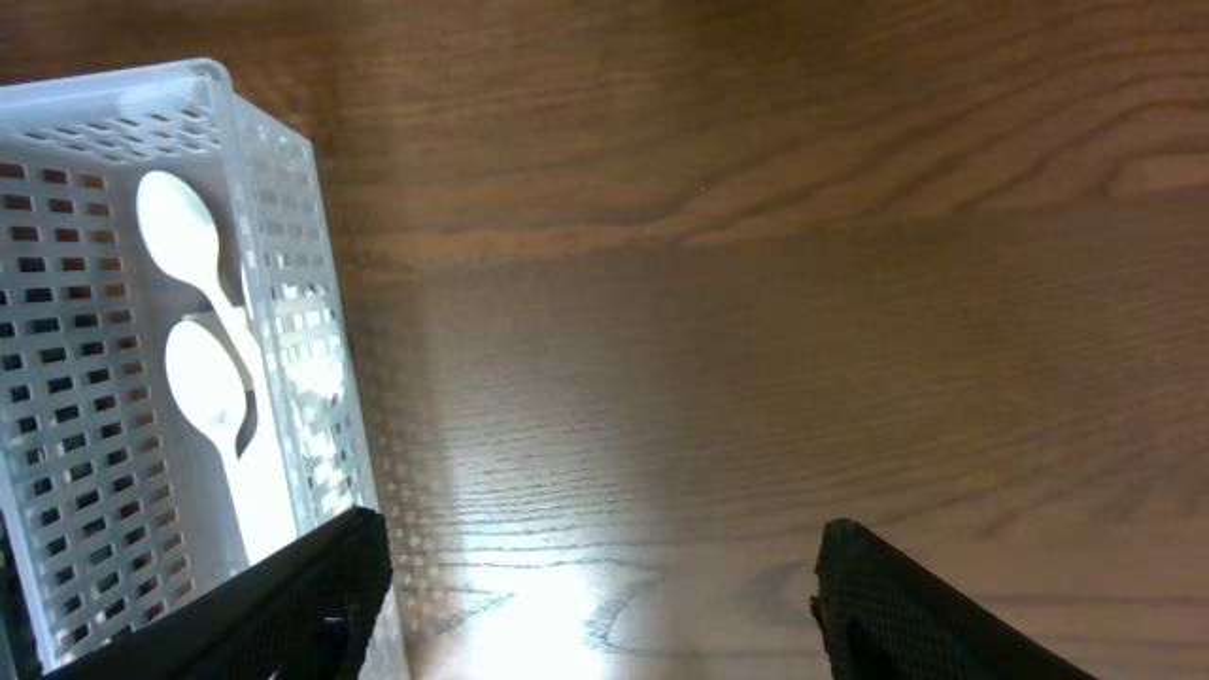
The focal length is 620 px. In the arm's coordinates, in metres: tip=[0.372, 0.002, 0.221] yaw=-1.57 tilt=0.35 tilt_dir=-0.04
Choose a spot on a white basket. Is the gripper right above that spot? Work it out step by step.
White basket: at (116, 499)
Where the gripper would land: (595, 368)
Gap right in the picture ≈ -0.231 m
Gap up in the picture ≈ -0.060 m
Picture right, in the arm's axes = (cos(yaw), sin(yaw)) = (cos(-1.57), sin(-1.57)) = (0.001, -1.000)
Picture up, in the arm's axes = (-sin(yaw), cos(yaw)) = (1.000, 0.001)
Move = gap right * picture right + gap up * picture up = -0.231 * (0.001, -1.000) + (-0.060) * (1.000, 0.001) = (-0.060, 0.231) m
New position = tip + move = (0.372, 0.002) + (-0.060, 0.231) = (0.312, 0.233) m
Distance to move = sqrt((-0.060)^2 + 0.231^2) = 0.239 m
Lined up (within 0.02 m)? 0.239 >= 0.02, so no
